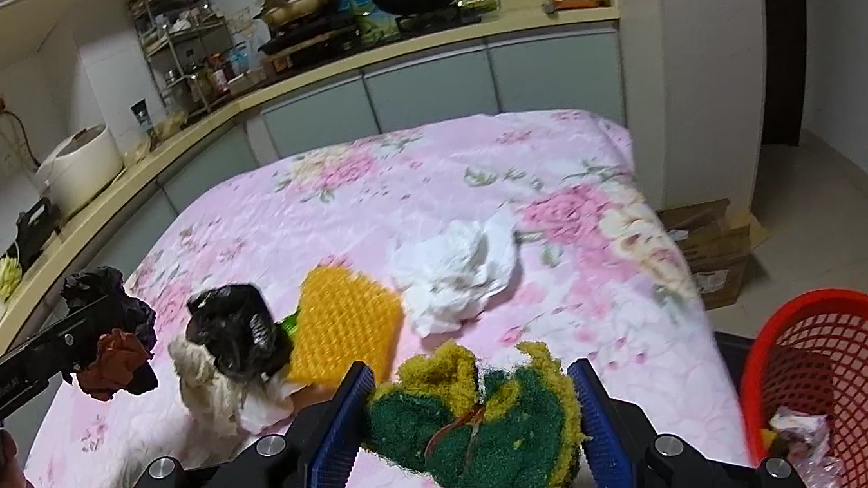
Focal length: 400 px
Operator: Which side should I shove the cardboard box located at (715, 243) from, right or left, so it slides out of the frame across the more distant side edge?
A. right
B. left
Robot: A
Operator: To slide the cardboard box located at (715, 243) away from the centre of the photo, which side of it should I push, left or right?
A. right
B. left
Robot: B
